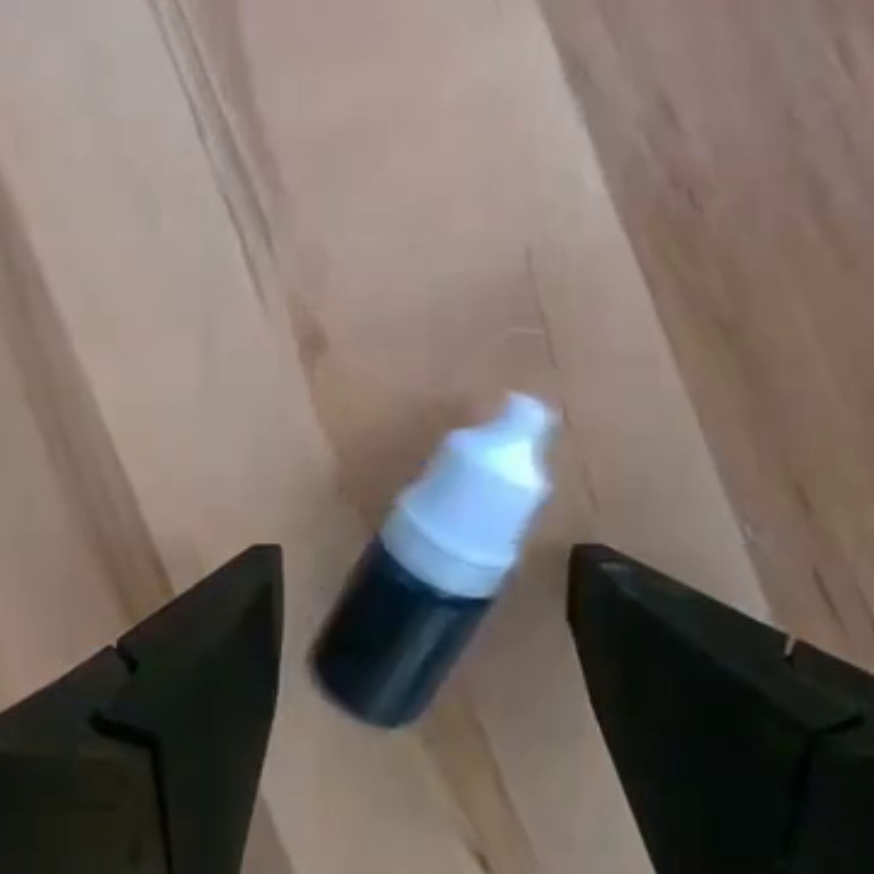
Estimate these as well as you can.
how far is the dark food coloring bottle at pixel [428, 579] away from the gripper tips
around 0.007 m
